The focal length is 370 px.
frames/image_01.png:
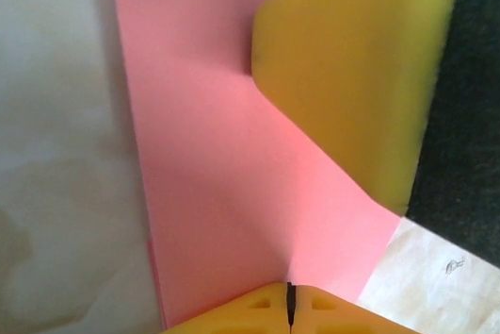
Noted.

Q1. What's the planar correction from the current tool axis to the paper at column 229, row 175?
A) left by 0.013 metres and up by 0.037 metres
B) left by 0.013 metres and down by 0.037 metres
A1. A

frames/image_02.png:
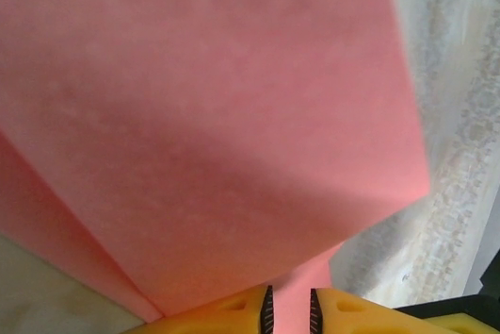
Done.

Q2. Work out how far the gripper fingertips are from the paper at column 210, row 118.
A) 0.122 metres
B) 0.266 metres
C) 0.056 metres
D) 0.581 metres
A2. C

